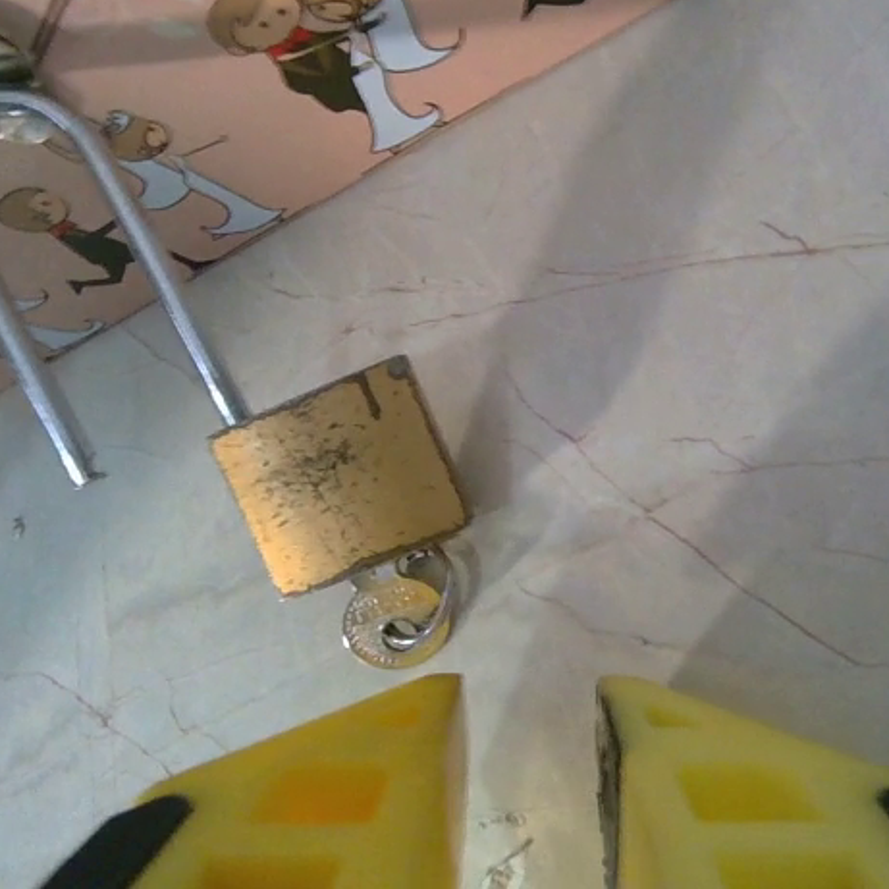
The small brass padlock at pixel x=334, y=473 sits forty millimetres from the gripper's fingertips.
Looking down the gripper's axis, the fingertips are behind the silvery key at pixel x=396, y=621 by eighteen millimetres.
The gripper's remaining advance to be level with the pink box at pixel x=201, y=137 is sixty-one millimetres.
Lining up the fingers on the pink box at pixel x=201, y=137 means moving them fifty-three millimetres left and sixty-one millimetres up.
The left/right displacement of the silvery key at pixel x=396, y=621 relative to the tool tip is nineteen millimetres left.
